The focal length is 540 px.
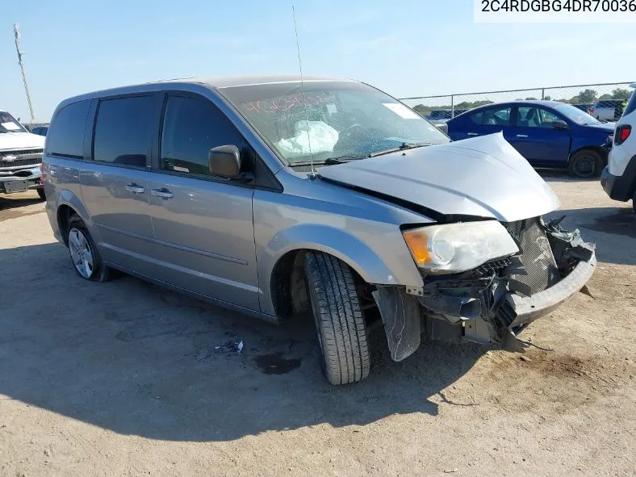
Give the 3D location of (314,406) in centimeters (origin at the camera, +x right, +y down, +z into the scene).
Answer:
(-2, 96, 309)

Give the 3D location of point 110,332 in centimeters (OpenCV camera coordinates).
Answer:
(-164, 75, 431)

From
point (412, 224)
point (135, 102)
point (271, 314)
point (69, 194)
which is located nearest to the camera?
point (412, 224)

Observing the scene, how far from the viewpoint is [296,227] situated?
10.4ft

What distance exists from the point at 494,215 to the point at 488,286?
386 millimetres

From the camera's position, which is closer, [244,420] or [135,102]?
[244,420]

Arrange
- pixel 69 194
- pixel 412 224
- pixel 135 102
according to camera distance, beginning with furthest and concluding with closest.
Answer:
pixel 69 194 > pixel 135 102 > pixel 412 224

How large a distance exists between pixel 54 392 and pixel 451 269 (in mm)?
2593

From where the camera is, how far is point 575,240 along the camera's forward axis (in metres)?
3.50

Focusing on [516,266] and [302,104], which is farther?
[302,104]

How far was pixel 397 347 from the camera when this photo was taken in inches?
114

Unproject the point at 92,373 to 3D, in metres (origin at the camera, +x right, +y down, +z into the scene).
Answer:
(-1.52, 0.91, 3.66)

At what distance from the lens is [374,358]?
3.54 metres

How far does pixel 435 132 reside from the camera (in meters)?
4.30

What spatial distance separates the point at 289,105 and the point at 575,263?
2.15 metres

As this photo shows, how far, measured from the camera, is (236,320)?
4331mm

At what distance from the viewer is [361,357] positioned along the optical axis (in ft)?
10.2

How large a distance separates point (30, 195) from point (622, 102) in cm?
1648

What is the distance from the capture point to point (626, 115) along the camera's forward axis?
6.60m

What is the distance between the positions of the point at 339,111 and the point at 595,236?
152 inches

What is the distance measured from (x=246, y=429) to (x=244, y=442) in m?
0.11

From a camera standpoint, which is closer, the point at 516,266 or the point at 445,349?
the point at 516,266

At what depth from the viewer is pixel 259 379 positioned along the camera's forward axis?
343cm
